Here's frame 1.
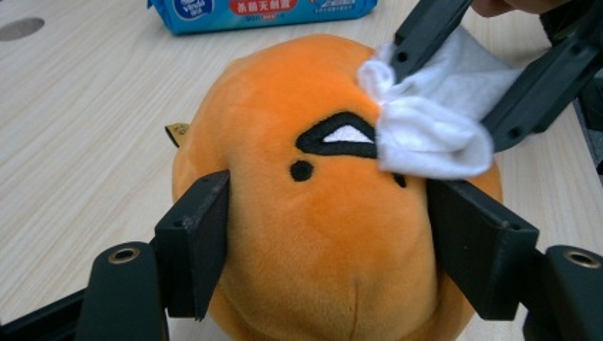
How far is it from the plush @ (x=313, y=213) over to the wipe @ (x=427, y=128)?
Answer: approximately 4.2 cm
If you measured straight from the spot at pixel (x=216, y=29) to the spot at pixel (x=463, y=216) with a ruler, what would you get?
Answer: approximately 28.9 cm
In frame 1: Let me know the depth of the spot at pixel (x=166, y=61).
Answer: approximately 27.5 cm
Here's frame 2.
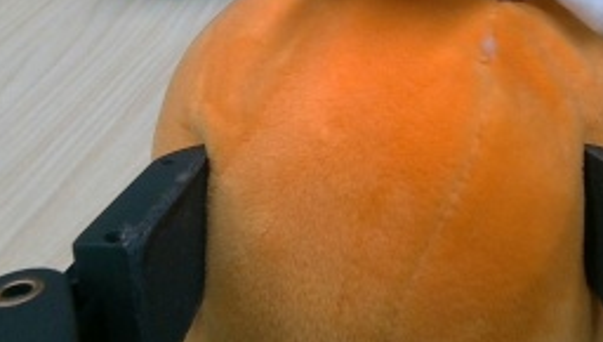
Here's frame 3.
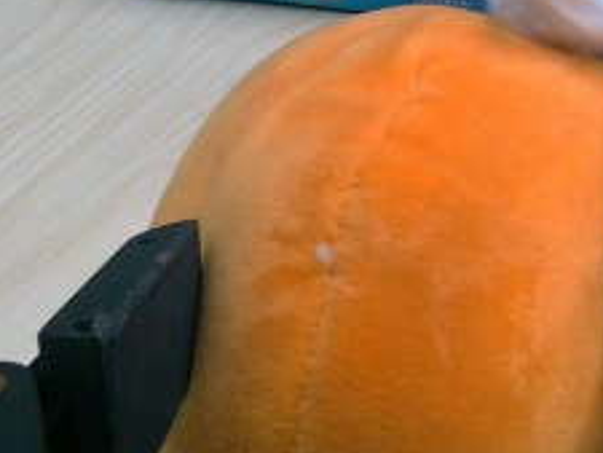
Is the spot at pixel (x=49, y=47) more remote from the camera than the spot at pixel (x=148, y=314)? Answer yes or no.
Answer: yes
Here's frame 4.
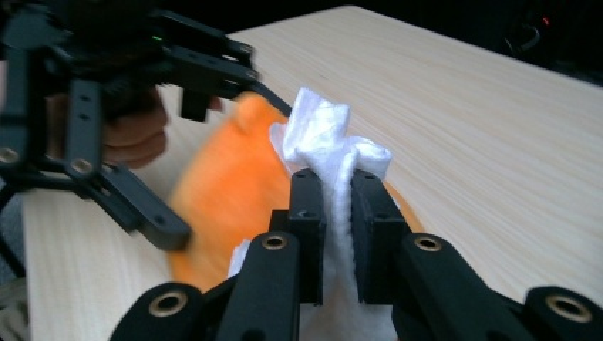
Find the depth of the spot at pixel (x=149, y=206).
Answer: approximately 13.6 cm
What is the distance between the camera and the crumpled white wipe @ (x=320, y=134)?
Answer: approximately 11.9 cm
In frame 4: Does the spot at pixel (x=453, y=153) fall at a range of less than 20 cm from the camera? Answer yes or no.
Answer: no
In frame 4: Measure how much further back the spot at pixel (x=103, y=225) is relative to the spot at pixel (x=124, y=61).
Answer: approximately 7.4 cm
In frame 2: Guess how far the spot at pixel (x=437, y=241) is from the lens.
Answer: approximately 7.2 cm
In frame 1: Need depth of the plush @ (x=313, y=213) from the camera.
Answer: approximately 7.4 cm
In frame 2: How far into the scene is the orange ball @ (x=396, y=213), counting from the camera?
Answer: approximately 7.3 cm
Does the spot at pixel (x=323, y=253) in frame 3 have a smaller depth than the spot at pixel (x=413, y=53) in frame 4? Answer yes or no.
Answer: yes
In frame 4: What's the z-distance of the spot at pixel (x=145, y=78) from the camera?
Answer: approximately 17.6 cm
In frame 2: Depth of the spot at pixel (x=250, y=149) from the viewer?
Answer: approximately 8.3 cm
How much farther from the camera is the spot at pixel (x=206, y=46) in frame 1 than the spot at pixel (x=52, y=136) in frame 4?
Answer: 13.1 cm
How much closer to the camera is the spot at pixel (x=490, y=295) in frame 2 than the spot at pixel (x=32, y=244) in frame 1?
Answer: 10.0 cm
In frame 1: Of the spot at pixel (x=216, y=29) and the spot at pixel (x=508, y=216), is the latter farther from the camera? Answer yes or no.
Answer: no
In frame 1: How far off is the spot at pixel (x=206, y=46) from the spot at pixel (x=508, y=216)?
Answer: approximately 28.6 cm
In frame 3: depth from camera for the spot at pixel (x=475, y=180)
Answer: approximately 7.7 cm
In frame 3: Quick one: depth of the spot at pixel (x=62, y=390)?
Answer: approximately 6.7 cm
